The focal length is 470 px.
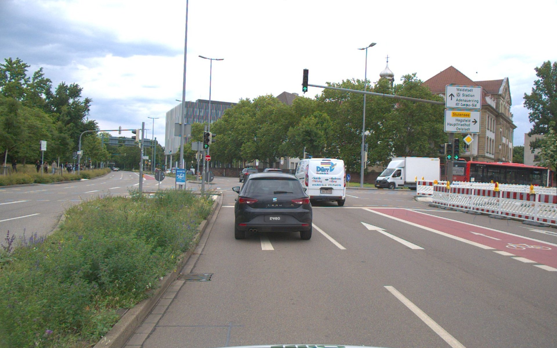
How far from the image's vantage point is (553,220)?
594 inches

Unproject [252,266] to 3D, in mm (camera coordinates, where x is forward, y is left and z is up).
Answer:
(7783, 503, -1508)

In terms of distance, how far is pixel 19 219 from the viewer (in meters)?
12.9

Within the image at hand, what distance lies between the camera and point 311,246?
32.1 ft

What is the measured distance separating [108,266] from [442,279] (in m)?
4.64

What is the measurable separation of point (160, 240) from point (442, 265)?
4.71 meters

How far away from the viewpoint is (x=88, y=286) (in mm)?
4290

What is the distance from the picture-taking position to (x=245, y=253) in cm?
894

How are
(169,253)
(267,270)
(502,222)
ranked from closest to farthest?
(169,253)
(267,270)
(502,222)

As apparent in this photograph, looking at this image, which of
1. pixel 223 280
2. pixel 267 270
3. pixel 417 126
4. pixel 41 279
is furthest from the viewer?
pixel 417 126

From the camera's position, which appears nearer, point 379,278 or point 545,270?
point 379,278

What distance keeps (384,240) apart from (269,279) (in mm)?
4579

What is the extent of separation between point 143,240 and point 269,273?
2.02m

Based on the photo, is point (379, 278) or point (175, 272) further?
point (379, 278)

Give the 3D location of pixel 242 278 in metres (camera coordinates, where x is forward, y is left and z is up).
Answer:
(6.90, 0.60, -1.51)

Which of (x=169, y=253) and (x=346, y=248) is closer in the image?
(x=169, y=253)

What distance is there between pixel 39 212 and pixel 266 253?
31.8 ft

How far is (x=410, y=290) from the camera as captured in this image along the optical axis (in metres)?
6.30

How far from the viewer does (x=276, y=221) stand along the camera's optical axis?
374 inches

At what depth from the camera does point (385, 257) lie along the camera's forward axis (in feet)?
28.2

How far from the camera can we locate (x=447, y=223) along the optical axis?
47.5 feet

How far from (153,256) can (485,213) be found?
54.9 ft

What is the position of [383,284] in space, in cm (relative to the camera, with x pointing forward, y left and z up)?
(661, -142, -152)
